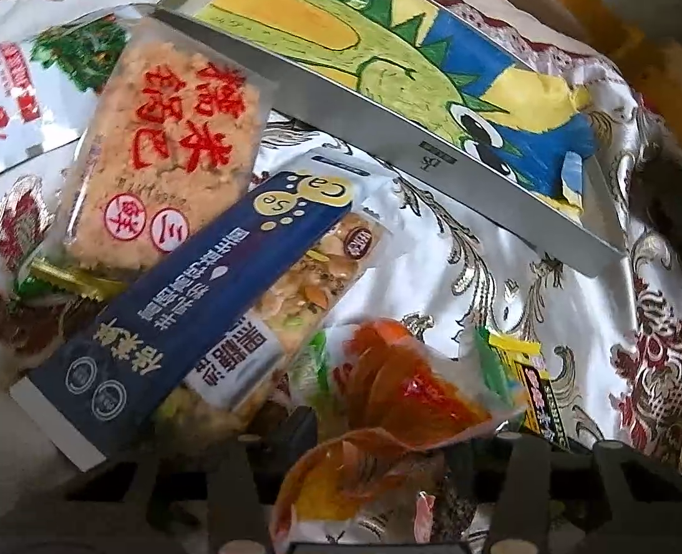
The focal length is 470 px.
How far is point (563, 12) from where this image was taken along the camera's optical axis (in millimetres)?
559

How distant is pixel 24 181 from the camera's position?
14.7 centimetres

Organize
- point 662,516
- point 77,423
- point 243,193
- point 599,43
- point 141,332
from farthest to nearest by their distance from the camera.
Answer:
point 599,43 → point 243,193 → point 141,332 → point 77,423 → point 662,516

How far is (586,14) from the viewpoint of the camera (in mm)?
551

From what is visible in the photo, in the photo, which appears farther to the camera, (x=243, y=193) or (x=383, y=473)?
(x=243, y=193)

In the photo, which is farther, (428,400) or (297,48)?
(297,48)

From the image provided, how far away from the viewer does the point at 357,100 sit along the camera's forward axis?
237 mm

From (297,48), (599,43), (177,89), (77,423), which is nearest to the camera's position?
(77,423)

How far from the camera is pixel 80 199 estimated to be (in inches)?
5.32

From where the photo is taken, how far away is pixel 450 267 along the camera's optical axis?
0.249 m

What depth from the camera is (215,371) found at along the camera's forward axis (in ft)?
0.443

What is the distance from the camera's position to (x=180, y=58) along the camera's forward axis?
0.157 m

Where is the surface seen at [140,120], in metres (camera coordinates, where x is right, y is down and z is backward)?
(-0.072, -0.056, -0.148)

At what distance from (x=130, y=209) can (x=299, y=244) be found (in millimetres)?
63

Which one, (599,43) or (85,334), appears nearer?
(85,334)

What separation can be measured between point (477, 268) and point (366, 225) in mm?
93

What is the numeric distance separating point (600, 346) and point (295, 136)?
0.263 metres

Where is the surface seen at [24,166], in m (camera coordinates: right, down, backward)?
(-0.125, -0.045, -0.147)

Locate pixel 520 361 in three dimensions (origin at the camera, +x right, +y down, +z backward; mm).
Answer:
(103, 48, -248)

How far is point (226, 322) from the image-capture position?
0.142 metres

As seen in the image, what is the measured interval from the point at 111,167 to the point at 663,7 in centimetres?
85.7

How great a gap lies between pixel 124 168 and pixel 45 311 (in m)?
0.058

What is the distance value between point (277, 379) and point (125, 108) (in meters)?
0.108
